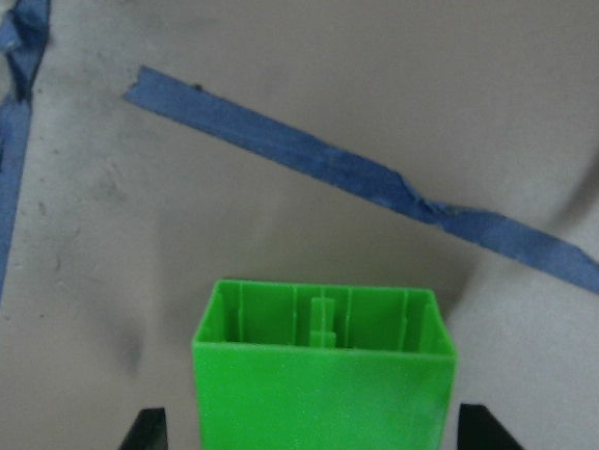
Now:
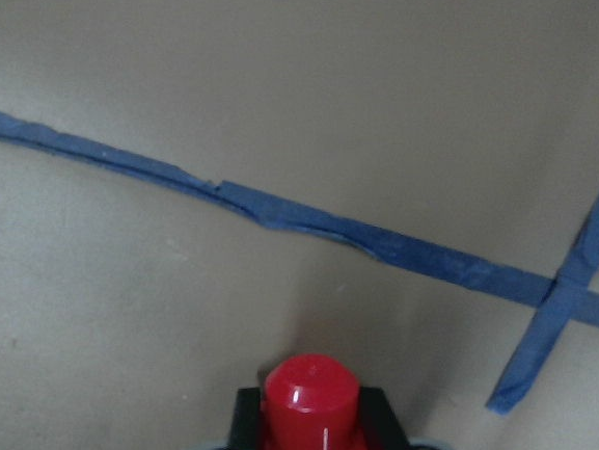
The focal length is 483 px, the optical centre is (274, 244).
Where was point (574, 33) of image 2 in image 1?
out of view
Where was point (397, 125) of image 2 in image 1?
out of view
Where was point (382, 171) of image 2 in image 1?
out of view
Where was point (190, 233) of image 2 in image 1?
out of view
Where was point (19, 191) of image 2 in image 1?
out of view
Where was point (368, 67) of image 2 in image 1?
out of view
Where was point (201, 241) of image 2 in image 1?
out of view
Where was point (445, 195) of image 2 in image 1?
out of view
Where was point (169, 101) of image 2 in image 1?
out of view
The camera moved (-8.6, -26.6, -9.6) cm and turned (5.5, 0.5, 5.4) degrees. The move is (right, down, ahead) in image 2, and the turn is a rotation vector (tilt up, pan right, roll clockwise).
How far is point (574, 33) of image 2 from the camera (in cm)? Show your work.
In image 1: out of view, so can't triangulate
Depth by eye ≈ 12.1 cm
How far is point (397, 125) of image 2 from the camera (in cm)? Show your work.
In image 1: out of view, so can't triangulate
Depth by eye ≈ 13.0 cm
